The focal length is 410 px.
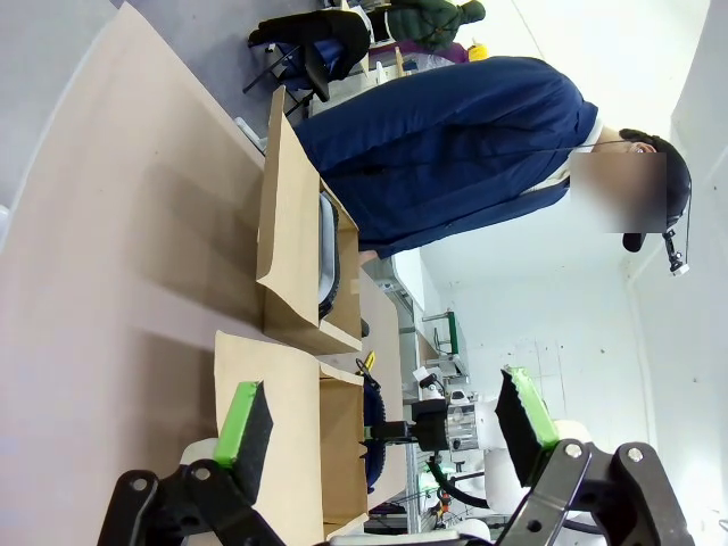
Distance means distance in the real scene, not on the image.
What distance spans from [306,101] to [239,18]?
756 millimetres

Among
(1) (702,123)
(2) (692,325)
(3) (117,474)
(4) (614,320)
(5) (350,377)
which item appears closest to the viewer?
(3) (117,474)

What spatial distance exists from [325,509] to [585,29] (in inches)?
116.83

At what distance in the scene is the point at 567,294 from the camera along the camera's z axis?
12.385 ft

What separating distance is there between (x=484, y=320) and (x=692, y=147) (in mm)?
2582

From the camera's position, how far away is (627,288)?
3.52 m

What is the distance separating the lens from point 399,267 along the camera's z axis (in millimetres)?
1827

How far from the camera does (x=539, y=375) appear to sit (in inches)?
140.27

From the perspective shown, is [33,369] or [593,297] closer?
[33,369]

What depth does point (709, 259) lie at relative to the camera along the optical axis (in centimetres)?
210.2

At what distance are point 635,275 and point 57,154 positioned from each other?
423.8cm

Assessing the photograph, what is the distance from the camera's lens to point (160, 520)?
0.255 feet

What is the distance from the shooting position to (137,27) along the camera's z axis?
1.168ft

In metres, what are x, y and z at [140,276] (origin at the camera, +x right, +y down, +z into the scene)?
(-0.213, -0.002, 0.356)

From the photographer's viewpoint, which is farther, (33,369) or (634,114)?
(634,114)

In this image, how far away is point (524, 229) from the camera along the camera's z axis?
3.52 m

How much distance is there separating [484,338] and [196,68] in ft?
11.27

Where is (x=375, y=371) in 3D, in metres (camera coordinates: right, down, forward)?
(0.031, 0.236, 1.036)

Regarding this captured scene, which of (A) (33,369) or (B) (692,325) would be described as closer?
(A) (33,369)

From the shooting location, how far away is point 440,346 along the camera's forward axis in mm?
2873

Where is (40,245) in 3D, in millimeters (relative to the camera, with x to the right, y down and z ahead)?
(-250, -26, 249)

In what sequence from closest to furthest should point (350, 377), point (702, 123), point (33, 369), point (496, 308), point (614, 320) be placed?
point (33, 369) < point (350, 377) < point (702, 123) < point (614, 320) < point (496, 308)

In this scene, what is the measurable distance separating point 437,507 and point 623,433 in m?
2.03
